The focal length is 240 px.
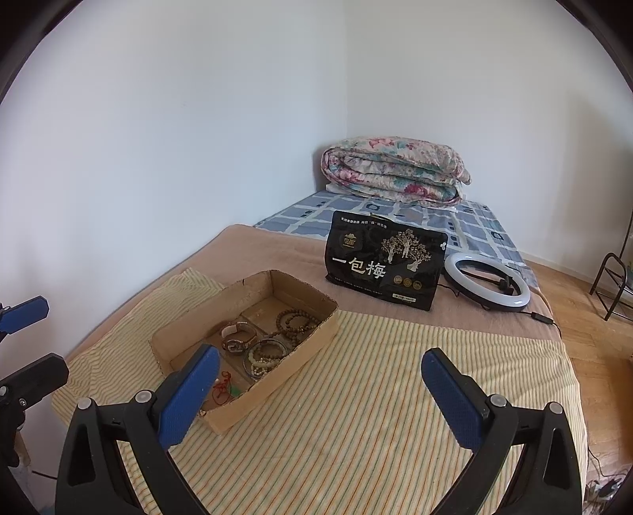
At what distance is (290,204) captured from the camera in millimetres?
1075

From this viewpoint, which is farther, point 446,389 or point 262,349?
point 262,349

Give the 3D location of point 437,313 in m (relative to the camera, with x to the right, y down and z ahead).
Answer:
(0.234, 0.075, 0.435)

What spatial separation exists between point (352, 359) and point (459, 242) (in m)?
0.650

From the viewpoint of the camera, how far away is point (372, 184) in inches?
44.30

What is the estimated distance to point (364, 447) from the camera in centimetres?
23.1

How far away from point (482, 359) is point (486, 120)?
153.1 cm

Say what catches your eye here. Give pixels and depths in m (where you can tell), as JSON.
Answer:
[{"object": "dark bead bracelet", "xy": [296, 319]}, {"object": "shallow cardboard box", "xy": [316, 336], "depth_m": 0.329}, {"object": "green pendant", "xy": [235, 391]}, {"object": "ring light", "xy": [486, 287]}, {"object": "brown-strap watch", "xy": [237, 338]}]

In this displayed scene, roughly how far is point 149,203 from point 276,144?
57.2 centimetres

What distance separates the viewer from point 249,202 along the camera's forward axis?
817 mm

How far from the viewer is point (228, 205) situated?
724 mm

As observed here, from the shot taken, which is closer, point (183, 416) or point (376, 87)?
point (183, 416)

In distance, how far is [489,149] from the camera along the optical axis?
43.74 inches

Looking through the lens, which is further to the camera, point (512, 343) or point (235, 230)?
point (235, 230)

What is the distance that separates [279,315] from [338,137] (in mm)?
1337

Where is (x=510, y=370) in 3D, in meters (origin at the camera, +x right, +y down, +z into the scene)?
(0.322, 0.160, 0.289)

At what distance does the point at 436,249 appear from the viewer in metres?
0.404

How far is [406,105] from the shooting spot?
1.203 metres
